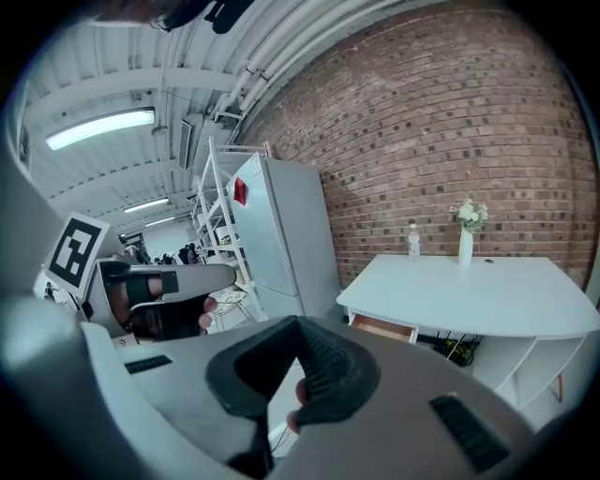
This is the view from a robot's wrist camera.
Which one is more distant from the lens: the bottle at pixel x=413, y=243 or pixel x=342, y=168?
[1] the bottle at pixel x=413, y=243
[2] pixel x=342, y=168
[2] pixel x=342, y=168
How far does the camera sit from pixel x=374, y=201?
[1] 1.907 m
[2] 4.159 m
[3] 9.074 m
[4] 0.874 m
[4] 0.874 m
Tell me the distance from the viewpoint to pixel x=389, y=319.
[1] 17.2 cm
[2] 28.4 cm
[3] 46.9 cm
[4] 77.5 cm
[3] 46.9 cm
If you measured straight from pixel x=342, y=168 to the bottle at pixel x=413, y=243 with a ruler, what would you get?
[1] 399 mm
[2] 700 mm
[2] 700 mm
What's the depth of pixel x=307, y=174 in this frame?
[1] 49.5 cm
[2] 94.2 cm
[2] 94.2 cm
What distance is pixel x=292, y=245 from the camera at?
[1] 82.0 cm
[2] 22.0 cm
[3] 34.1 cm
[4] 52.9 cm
[1] 82.0 cm
